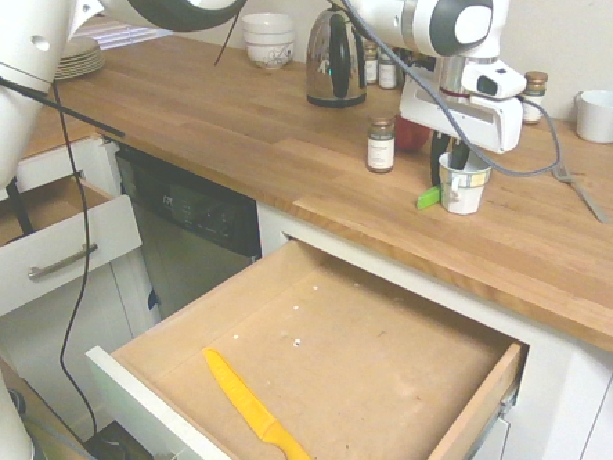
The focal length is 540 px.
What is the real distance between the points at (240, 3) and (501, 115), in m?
0.458
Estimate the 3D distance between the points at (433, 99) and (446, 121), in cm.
4.0
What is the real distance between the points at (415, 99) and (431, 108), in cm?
3.2
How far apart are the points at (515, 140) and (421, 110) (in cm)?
15.6
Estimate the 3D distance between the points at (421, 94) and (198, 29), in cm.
51.1
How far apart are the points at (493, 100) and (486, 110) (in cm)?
2.6
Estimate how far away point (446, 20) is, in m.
0.636
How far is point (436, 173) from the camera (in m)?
0.864
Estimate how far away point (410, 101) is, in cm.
84.9
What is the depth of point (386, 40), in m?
0.717
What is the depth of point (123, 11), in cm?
39.3
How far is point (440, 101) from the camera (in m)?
0.809
